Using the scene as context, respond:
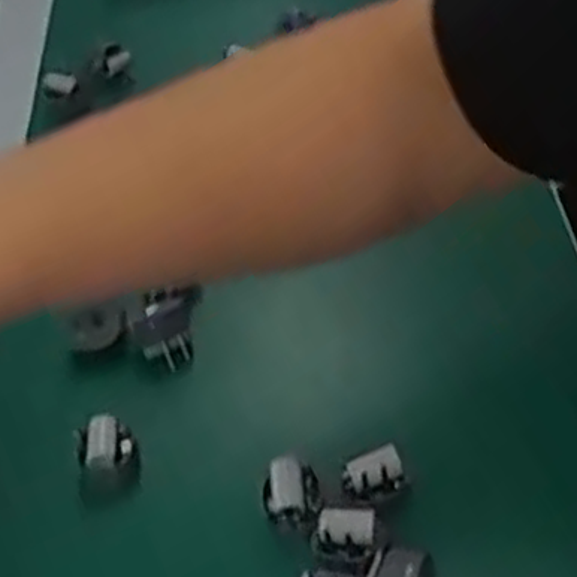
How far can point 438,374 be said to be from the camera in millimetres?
568

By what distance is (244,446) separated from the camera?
1.756 feet

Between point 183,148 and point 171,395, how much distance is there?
0.556 ft

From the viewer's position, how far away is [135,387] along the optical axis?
0.489 metres

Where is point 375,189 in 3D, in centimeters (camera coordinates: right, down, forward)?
(3.4, -3.8, 39.4)

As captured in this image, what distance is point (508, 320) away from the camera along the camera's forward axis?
0.571 metres

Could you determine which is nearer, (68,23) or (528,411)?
(528,411)

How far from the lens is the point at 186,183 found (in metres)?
0.364

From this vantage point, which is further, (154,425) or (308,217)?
(154,425)

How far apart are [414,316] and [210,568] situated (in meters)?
0.171

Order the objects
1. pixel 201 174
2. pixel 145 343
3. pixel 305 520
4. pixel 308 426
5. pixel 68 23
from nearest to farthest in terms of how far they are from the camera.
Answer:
pixel 201 174, pixel 305 520, pixel 145 343, pixel 308 426, pixel 68 23

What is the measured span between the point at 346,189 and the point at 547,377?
0.826 ft

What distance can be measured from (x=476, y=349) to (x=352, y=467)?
6.73 inches

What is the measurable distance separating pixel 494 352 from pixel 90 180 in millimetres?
298

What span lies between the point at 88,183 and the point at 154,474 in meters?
0.209

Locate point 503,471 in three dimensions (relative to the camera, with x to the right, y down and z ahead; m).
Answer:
(0.123, 0.104, 0.591)

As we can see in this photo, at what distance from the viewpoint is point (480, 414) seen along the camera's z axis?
58.3cm

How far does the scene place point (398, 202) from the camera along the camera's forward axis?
0.401 meters

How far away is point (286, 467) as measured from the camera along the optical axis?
0.421 metres

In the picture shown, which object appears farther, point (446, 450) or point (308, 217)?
point (446, 450)

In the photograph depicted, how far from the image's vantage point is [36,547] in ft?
1.659

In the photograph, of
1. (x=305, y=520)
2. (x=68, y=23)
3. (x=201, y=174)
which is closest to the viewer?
(x=201, y=174)

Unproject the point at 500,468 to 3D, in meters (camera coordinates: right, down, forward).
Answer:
(0.121, 0.103, 0.590)
